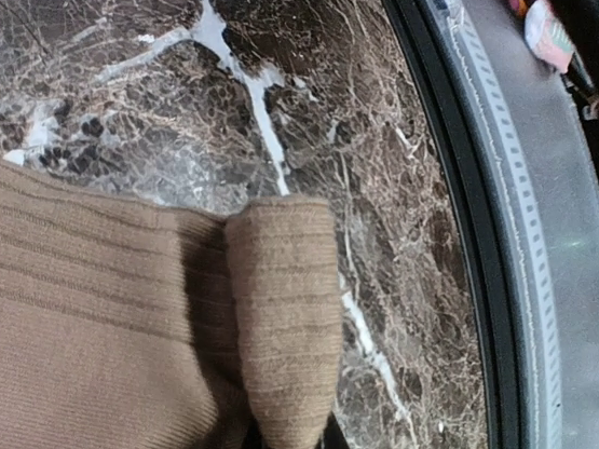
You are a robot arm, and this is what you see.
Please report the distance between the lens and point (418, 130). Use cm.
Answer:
17.0cm.
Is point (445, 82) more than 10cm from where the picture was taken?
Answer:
yep
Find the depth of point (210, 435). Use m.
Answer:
It's roughly 0.081m from the lens.
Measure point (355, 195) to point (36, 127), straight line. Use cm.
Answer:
Somewhere around 10.7cm.
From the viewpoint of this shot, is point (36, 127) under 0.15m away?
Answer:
yep
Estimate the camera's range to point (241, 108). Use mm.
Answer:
I'd say 115mm.
